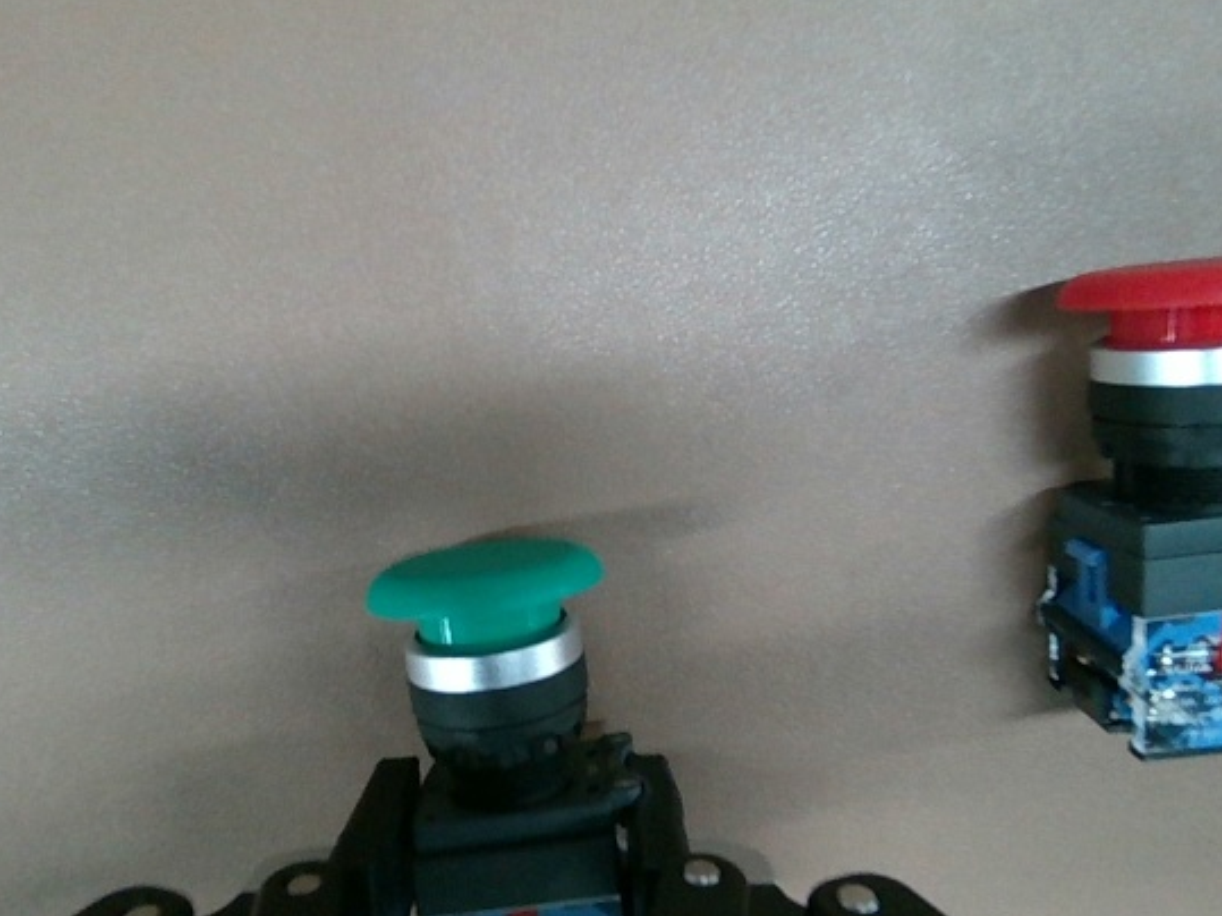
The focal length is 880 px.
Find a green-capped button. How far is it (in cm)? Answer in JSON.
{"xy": [479, 595], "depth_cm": 13.4}
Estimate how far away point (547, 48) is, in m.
0.148
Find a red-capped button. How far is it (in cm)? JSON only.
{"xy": [1216, 300], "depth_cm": 12.7}
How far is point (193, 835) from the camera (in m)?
0.172
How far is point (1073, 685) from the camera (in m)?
0.155
